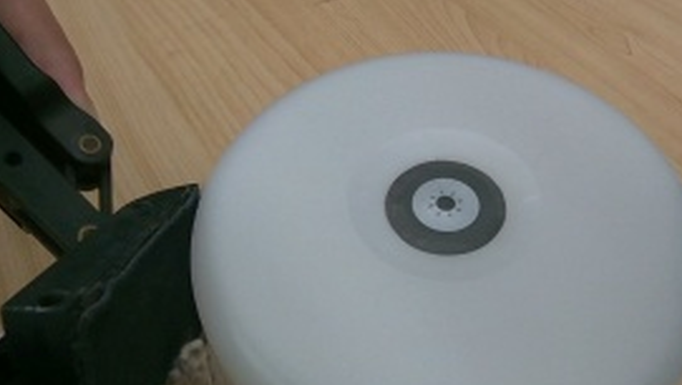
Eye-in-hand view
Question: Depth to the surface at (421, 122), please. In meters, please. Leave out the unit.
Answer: 0.085

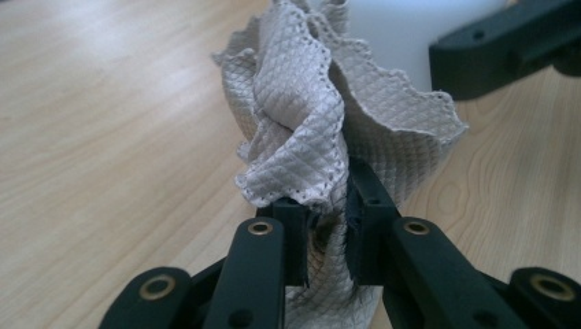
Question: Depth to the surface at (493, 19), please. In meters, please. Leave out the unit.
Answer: 0.078

